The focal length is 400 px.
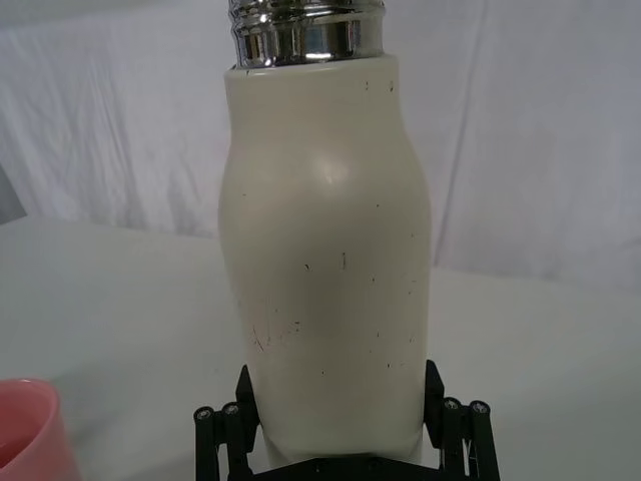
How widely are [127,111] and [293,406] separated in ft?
2.02

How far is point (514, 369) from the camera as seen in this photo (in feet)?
0.97

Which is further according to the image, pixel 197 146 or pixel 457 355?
pixel 197 146

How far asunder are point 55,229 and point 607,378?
2.441 feet

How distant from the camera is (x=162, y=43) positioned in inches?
21.09

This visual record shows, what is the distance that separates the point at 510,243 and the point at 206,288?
0.35 m

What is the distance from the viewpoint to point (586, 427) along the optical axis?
0.802ft

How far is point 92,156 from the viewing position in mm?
677

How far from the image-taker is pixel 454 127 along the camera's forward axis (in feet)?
1.41

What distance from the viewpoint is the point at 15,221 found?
68.7cm

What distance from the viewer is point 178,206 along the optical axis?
2.123 feet

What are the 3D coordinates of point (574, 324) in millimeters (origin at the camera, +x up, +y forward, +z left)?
(-67, 338, -216)

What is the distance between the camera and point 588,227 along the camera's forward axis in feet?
1.39

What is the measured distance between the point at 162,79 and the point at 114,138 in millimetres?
152

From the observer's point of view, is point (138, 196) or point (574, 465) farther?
point (138, 196)

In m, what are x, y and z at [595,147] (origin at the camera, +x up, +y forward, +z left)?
(0.099, 0.391, -0.272)

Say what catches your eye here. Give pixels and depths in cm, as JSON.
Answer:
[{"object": "thermos", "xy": [325, 272], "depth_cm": 10.8}]

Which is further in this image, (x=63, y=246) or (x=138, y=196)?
(x=138, y=196)
